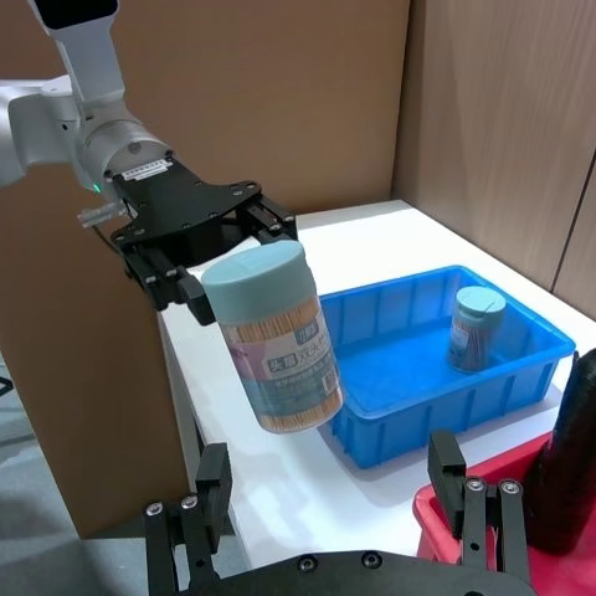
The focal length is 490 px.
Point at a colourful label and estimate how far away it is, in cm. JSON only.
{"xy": [288, 373], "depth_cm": 21.7}
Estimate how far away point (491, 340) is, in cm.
50.2
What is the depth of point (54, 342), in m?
0.769
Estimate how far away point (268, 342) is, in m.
0.211
